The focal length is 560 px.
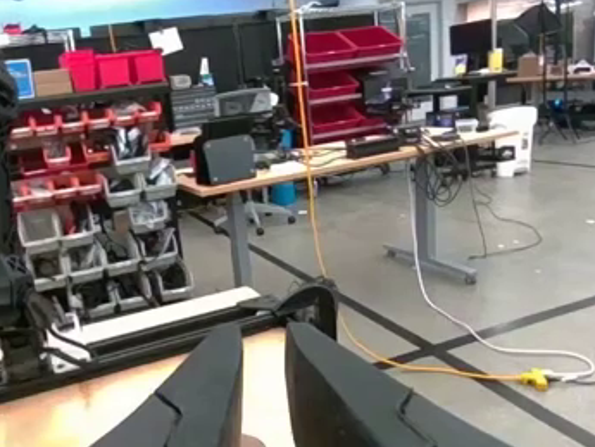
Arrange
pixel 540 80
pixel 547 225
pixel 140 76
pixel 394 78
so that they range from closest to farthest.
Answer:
pixel 140 76 < pixel 547 225 < pixel 394 78 < pixel 540 80

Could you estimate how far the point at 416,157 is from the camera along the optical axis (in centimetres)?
299.0

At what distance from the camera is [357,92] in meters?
5.453

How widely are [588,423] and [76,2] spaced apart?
5.315m

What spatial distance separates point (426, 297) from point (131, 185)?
168.0cm

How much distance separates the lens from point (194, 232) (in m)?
4.563

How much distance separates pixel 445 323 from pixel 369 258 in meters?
1.051

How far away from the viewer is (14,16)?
507.4 centimetres

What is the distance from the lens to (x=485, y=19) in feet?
19.058

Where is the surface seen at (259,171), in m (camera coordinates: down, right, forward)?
(-0.243, -0.189, 2.674)

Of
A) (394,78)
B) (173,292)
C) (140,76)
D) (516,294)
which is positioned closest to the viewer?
(140,76)

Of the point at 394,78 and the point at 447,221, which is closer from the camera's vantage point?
the point at 447,221

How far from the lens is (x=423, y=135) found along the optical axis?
3197mm

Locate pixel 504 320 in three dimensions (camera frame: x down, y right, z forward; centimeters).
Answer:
(46.1, 95.9, 280.4)

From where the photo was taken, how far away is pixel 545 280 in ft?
10.603

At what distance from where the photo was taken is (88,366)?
71.1cm

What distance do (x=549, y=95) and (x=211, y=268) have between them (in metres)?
4.441

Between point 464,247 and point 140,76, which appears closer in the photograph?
point 140,76

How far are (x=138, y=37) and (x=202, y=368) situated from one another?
5685 mm

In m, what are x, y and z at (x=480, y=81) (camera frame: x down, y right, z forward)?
(-1.319, 1.677, 5.658)

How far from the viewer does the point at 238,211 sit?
2.924 metres

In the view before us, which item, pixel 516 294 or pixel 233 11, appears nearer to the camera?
pixel 516 294

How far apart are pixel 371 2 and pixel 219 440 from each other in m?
6.371
